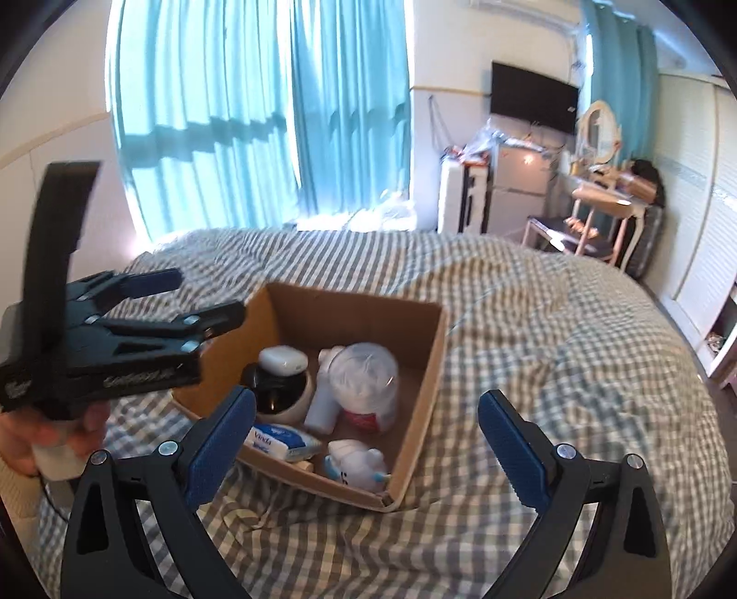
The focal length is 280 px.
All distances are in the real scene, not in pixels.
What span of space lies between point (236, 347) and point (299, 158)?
2177 millimetres

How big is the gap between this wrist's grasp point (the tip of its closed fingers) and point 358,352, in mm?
130

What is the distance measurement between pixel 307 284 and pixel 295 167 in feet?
6.450

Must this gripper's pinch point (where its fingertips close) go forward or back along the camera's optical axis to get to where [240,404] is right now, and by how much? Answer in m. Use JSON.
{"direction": "back", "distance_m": 0.035}

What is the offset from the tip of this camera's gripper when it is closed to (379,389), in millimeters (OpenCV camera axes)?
(8, 30, 103)

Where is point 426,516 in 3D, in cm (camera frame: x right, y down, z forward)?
(4.9, 17.2, 18.8)

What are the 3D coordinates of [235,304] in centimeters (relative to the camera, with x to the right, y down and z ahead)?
(-8.3, -0.3, 16.5)

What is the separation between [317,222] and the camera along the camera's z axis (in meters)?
2.302

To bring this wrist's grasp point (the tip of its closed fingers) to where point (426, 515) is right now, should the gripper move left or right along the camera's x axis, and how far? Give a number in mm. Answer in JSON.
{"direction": "right", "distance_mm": 47}

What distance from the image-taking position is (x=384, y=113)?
181.1 cm

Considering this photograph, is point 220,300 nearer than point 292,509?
No

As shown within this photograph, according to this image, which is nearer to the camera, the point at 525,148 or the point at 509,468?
the point at 509,468

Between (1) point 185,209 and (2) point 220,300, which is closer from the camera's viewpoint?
(2) point 220,300

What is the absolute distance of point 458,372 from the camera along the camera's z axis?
33.1 centimetres

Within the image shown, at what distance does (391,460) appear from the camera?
0.851ft

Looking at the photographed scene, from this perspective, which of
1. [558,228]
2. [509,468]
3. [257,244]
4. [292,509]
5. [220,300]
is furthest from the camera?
[558,228]

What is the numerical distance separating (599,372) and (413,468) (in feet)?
0.872

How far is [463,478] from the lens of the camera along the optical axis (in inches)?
8.41

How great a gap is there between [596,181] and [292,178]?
2.351 m

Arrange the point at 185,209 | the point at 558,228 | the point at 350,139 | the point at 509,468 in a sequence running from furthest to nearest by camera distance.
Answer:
the point at 350,139
the point at 558,228
the point at 185,209
the point at 509,468

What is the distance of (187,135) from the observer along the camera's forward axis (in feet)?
2.973

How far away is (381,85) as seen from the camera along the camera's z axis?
1.658 m

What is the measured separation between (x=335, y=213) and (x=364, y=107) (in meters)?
0.969

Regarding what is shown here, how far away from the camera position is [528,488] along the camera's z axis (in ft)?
0.207

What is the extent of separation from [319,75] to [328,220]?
126.6 centimetres

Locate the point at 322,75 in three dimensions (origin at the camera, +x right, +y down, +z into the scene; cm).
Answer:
(-35.6, -180.6, 161.6)

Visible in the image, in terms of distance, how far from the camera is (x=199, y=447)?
6.6cm
